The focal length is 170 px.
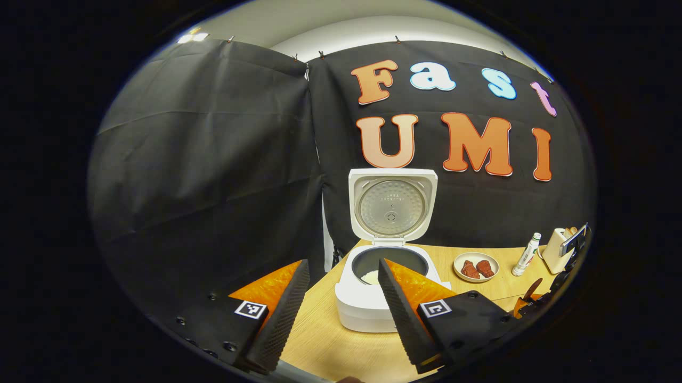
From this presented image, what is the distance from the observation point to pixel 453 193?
67.7 centimetres

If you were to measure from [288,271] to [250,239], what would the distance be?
2.171 feet

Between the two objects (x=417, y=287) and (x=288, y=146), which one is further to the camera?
(x=288, y=146)

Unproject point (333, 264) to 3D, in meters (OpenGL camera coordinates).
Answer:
(-0.072, -0.703, -1.353)

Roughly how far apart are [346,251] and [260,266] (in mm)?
703

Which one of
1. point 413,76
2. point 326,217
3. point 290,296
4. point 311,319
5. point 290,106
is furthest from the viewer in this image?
point 326,217

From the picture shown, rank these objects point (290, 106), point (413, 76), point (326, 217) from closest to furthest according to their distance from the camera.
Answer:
1. point (413, 76)
2. point (290, 106)
3. point (326, 217)

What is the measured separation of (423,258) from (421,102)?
2.570ft

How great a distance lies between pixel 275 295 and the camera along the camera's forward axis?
0.080 m

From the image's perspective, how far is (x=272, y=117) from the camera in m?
0.714

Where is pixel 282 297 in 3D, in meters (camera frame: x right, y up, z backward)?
(-0.036, -0.070, -0.078)

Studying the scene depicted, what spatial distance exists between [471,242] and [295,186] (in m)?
0.997

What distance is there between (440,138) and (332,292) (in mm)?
847

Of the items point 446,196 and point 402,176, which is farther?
point 446,196

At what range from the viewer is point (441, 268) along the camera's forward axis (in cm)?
52.2

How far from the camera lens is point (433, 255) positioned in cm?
63.5

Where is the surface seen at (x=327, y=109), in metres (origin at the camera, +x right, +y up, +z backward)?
(-0.091, 0.610, -0.973)

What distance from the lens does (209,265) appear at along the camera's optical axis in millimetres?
458

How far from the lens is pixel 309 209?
104.3cm

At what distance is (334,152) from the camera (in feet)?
3.403

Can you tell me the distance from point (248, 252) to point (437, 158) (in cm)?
99.4

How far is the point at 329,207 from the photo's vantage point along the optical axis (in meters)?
1.178
